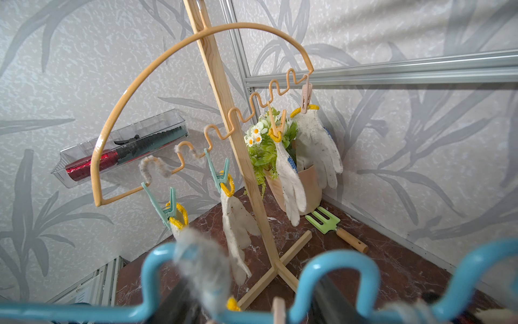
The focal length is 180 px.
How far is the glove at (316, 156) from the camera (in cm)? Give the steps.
Physical size ≈ 20.4 cm
Endpoints: (303, 113), (326, 186)
Apparent size = sqrt((326 - 303)^2 + (186 - 113)^2) = 77 px
Depth = focal length * physical size / apparent size = 180 * 20.4 / 77 = 47.7 cm
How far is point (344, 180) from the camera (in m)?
0.57
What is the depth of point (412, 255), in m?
0.43
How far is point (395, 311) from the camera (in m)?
0.08
